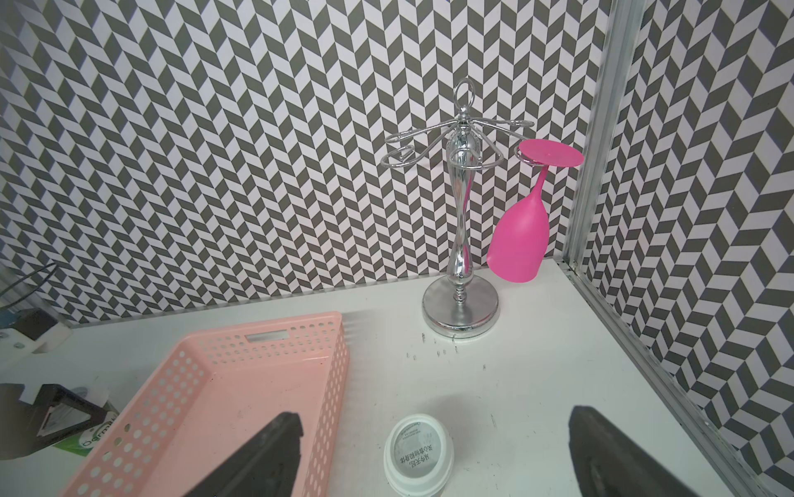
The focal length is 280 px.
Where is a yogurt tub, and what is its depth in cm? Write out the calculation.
Location: (417, 449)
Edges: (383, 455), (453, 455)
Apparent span = 453 − 383 = 70 px
Physical span ≈ 7.2 cm
Depth = focal length × physical span ÷ apparent span = 280 × 7.2 ÷ 70 = 28.8 cm
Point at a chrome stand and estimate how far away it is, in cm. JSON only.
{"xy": [461, 299], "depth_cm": 51.8}
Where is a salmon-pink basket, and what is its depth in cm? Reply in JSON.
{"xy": [235, 375], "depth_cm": 45.7}
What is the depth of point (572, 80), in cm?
45.5
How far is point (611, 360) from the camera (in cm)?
42.4
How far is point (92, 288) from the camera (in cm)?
58.9
